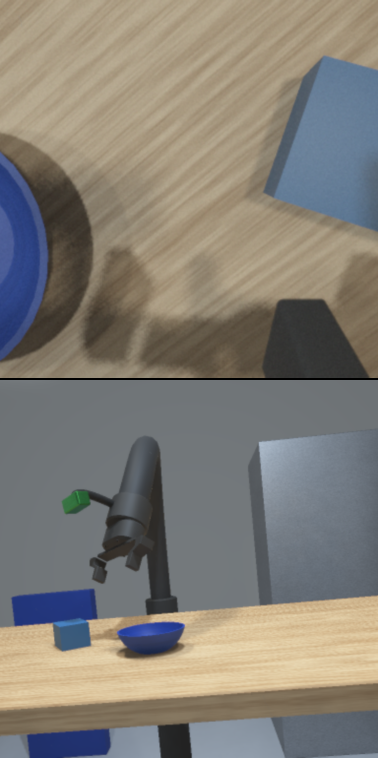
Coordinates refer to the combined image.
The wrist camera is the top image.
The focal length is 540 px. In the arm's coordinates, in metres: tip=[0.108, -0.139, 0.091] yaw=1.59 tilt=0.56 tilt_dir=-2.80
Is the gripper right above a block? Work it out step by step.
Block: at (367, 151)
Going straight down, the gripper lands at: (138, 250)
Error right in the image ≈ 0.078 m
Error up in the image ≈ 0.041 m
Image right, in the arm's axes = (cos(yaw), sin(yaw)) = (cos(1.59), sin(1.59)) = (-0.019, 1.000)
Image up, in the arm's axes = (-sin(yaw), cos(yaw)) = (-1.000, -0.019)
Move = error right · image right + error up · image up = 0.078 · (-0.019, 1.000) + 0.041 · (-1.000, -0.019) = (-0.042, 0.077) m
New position = tip + move = (0.108, -0.139) + (-0.042, 0.077) = (0.066, -0.062) m
Length of the move = √((-0.042)² + 0.077²) = 0.088 m
Lined up (within 0.02 m)? 0.088 ≥ 0.02, so no
